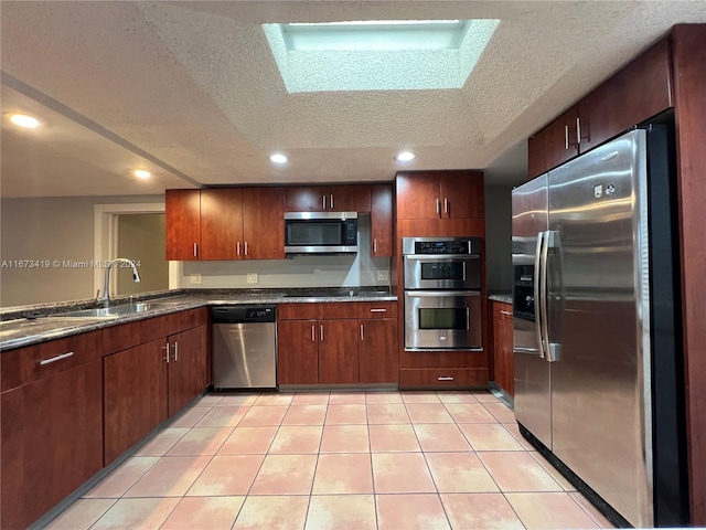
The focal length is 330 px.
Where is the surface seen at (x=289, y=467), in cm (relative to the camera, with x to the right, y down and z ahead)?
(-36, 116, 189)

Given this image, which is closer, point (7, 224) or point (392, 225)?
point (392, 225)

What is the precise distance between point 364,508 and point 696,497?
1299 mm

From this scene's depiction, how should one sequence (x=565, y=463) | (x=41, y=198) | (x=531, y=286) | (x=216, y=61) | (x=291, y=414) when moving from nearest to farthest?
1. (x=216, y=61)
2. (x=565, y=463)
3. (x=531, y=286)
4. (x=291, y=414)
5. (x=41, y=198)

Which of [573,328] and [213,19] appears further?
[573,328]

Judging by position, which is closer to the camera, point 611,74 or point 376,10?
point 376,10

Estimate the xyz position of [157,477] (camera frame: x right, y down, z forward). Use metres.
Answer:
(-1.09, 1.18, 1.83)

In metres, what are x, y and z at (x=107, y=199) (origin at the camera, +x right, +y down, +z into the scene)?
(-2.91, -0.78, 3.90)

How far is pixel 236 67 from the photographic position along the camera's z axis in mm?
1475

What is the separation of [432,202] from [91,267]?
407 centimetres

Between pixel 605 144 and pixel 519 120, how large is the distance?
595mm

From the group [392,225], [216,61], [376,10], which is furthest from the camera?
[392,225]

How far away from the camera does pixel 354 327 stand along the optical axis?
3088 millimetres

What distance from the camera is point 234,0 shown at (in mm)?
1092

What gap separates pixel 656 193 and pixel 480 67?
91 centimetres

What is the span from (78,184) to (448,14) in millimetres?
3819

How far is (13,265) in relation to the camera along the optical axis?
4.03m

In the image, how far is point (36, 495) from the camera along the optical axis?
4.55 ft

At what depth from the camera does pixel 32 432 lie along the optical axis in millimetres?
1375

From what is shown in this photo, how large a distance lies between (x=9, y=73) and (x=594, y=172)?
2601mm

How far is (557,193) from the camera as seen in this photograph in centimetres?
174

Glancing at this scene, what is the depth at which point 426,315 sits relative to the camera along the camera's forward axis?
9.99 ft

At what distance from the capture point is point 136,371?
2033mm
